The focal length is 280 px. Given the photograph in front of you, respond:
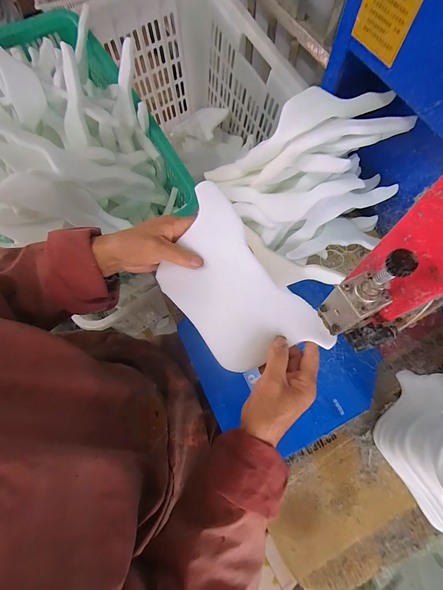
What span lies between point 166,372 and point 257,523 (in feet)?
1.056

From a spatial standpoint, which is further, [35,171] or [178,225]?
[35,171]

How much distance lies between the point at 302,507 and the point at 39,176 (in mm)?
677

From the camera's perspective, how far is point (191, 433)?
54.0cm

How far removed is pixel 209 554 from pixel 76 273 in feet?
1.103

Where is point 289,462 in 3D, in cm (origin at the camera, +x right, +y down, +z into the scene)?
(11.4, 28.2, 47.0)

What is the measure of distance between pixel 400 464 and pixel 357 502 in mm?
92

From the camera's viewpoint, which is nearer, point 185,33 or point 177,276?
point 177,276

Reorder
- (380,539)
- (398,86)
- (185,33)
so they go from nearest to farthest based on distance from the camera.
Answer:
(398,86) → (380,539) → (185,33)

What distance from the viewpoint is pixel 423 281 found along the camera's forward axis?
0.670 feet

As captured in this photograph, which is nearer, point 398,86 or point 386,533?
point 398,86

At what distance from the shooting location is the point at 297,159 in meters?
0.465

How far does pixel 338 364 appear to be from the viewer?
0.521m

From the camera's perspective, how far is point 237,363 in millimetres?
354

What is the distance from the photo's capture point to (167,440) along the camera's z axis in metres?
0.472

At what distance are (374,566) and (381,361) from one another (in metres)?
0.313

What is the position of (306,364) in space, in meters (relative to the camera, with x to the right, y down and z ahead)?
(0.103, 0.085, 0.339)

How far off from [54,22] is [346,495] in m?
1.078

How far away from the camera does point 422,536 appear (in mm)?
437

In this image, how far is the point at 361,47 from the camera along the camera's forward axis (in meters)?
0.365

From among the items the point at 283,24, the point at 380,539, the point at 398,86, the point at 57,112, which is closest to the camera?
the point at 398,86

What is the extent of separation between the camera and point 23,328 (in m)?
0.288

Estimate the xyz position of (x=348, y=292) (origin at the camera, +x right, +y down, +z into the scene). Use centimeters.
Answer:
(11.2, -0.2, 24.5)
